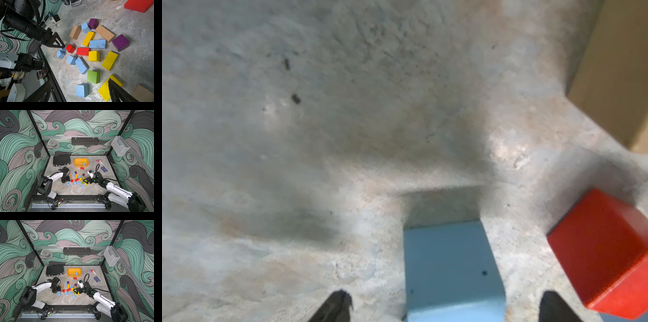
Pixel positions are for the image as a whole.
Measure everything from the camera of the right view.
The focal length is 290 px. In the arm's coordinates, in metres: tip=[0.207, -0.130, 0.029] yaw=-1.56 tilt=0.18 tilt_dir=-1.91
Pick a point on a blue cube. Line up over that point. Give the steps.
Blue cube: pixel (454, 290)
Spot straight below the gripper: (444, 301)
Error right in the picture ~ 0.003 m
Error up in the picture ~ 0.008 m
Picture right, in the arm's axes = (cos(yaw), sin(yaw)) = (cos(-1.56), sin(-1.56)) = (0.011, -1.000)
Picture up, in the arm's axes = (-sin(yaw), cos(yaw)) = (1.000, 0.011)
Move = error right * picture right + error up * picture up = 0.003 * (0.011, -1.000) + 0.008 * (1.000, 0.011) = (0.008, -0.003) m
Target = tip + move = (0.207, -0.130) + (0.008, -0.003) = (0.215, -0.133) m
Length of the move = sqrt(0.008**2 + (-0.003)**2) = 0.009 m
Lined up already (within 0.02 m)? 0.009 < 0.02, so yes
